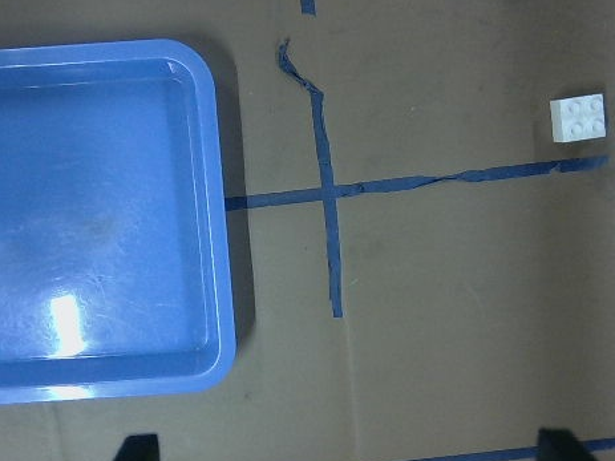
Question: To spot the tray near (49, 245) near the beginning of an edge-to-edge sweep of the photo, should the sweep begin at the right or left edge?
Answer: left

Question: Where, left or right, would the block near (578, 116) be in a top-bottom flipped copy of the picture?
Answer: right

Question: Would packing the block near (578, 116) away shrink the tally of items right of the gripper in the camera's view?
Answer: yes

